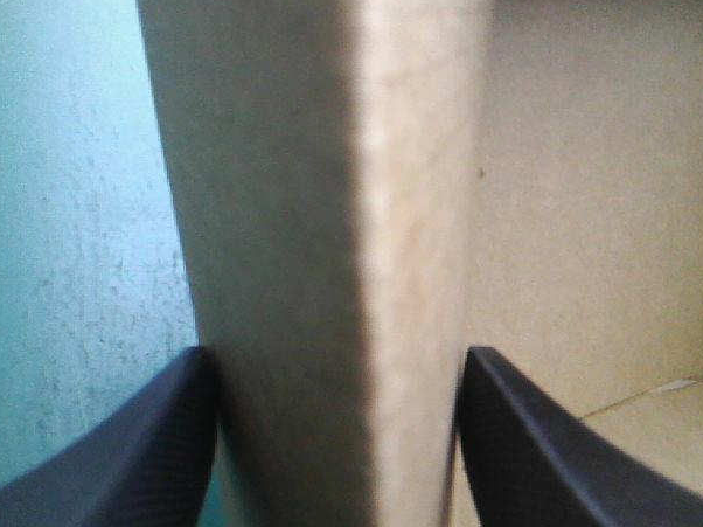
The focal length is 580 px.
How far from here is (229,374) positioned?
0.355 ft

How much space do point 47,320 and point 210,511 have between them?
132 mm

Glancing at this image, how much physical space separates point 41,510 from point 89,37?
15.24 inches

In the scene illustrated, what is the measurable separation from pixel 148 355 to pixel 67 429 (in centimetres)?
5.2

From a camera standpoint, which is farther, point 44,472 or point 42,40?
point 42,40

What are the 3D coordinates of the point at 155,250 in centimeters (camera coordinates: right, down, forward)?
(-11.7, -0.8, 34.5)

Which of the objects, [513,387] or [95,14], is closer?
[513,387]

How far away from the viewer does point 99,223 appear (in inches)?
13.32

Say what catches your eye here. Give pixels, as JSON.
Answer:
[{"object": "box", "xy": [322, 220]}]

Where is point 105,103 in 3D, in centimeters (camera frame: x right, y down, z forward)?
(-15.7, -10.3, 36.5)

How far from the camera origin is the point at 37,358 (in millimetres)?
302

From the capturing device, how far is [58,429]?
0.965 ft

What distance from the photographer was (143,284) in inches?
13.17

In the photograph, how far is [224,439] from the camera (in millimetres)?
120

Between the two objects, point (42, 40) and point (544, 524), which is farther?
point (42, 40)

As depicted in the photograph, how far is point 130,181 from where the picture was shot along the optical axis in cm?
35.4

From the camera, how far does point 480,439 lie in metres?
0.107

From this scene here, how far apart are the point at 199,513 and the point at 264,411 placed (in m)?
0.026
